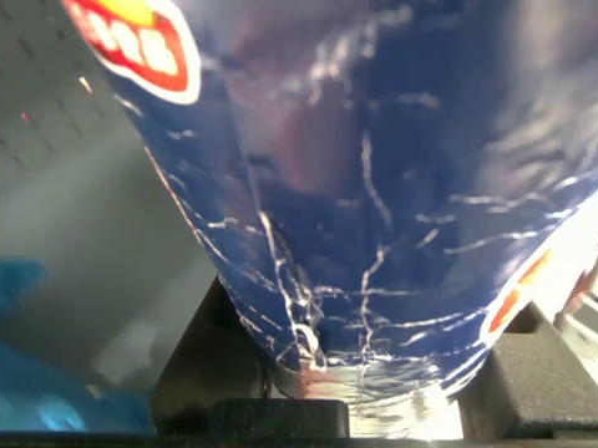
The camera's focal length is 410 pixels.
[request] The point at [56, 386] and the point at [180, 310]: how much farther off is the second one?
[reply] 3.8 inches
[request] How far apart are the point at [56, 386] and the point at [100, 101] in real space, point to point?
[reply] 9.8 inches
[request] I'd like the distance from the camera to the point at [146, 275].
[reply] 11.7 inches
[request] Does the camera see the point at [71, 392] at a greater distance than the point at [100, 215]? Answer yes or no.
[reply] No
